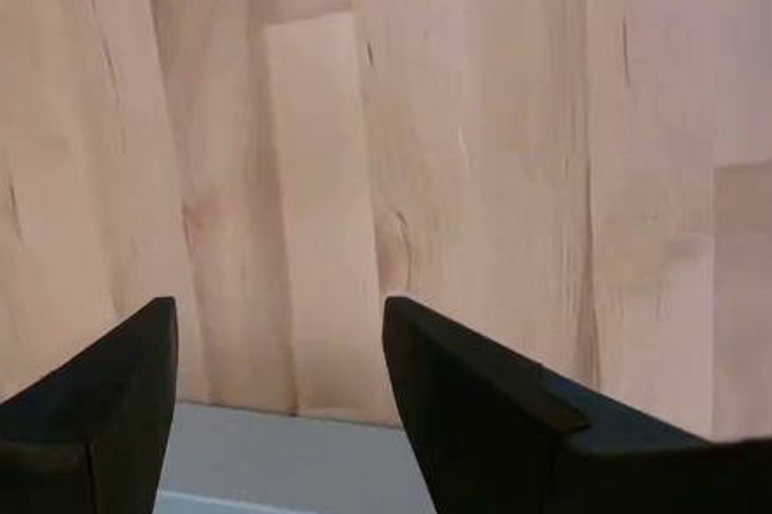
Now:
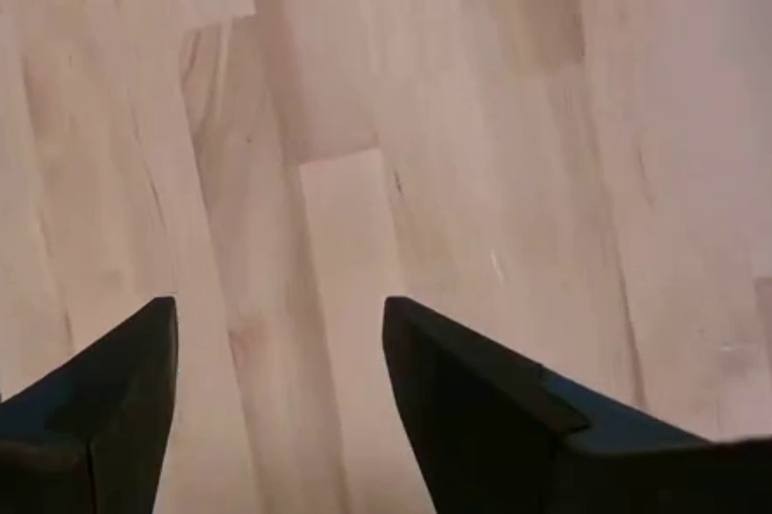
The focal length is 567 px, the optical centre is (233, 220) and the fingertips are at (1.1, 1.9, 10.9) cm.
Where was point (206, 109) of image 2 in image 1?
out of view
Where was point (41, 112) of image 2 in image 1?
out of view
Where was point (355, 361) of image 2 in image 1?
[309, 238]
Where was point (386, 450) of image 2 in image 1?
[338, 335]
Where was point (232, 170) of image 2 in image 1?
[193, 28]
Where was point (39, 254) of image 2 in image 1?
out of view
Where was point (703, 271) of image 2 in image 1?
[667, 158]
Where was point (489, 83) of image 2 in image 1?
out of view
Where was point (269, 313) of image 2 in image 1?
[225, 186]
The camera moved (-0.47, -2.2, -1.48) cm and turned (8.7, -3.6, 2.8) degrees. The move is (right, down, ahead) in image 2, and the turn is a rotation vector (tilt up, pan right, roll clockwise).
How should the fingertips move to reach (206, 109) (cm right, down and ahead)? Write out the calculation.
Same point in image 1: out of view, so can't triangulate
Depth by eye ≈ 29.2 cm
Right of the camera = (x − centre x) × depth / focal length = (206 − 233) × 29.2 / 567 = -1.4 cm
Down from the camera = (y − centre y) × depth / focal length = (109 − 220) × 29.2 / 567 = -5.7 cm
From the fingertips = (right, down, depth) − fingertips = (-1.4, -5.7, 29.2) − (1.1, 1.9, 10.9) = (-2.5, -7.6, 18.3) cm
Between the fingers? no
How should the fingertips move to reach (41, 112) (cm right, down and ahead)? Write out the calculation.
Same point in image 1: out of view, so can't triangulate
Depth by eye ≈ 31.9 cm
Right of the camera = (x − centre x) × depth / focal length = (41 − 233) × 31.9 / 567 = -10.8 cm
Down from the camera = (y − centre y) × depth / focal length = (112 − 220) × 31.9 / 567 = -6.1 cm
From the fingertips = (right, down, depth) − fingertips = (-10.8, -6.1, 31.9) − (1.1, 1.9, 10.9) = (-11.9, -8.0, 21.0) cm
Between the fingers? no
